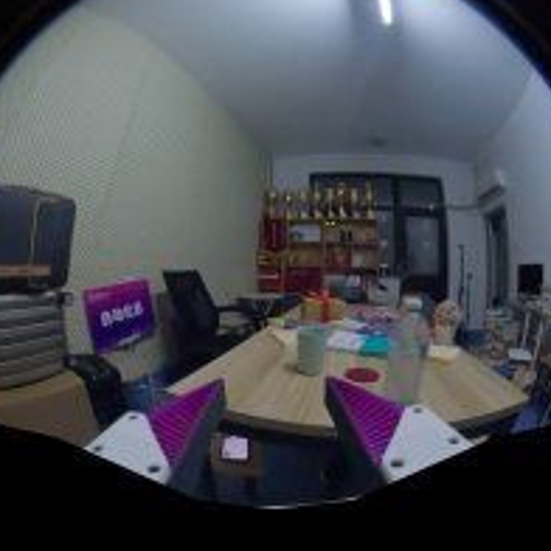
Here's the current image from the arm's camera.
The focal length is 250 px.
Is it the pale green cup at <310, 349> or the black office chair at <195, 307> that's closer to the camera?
the pale green cup
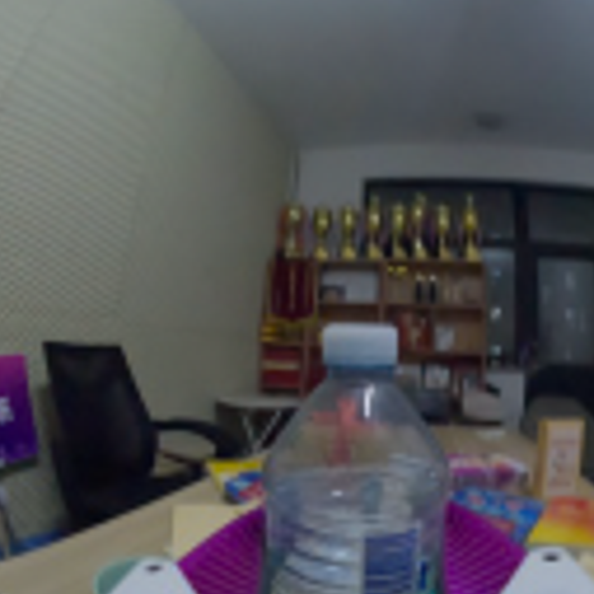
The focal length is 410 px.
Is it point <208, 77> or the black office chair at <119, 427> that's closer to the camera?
the black office chair at <119, 427>
